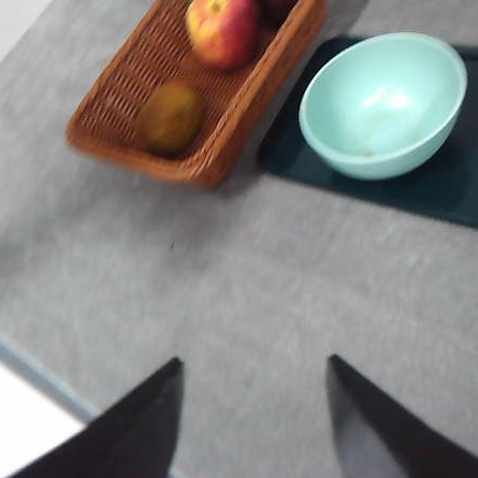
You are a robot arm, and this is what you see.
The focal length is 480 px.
> I'd like the distance from the camera to the bowl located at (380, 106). Measure in cm.
41.8 cm
> How far is the bowl from the tool's pointing line, up or down, in the wrist camera image (cm)?
up by 4.1 cm
> Sideways distance, fingertips to the bowl (cm)?
right by 11.0 cm
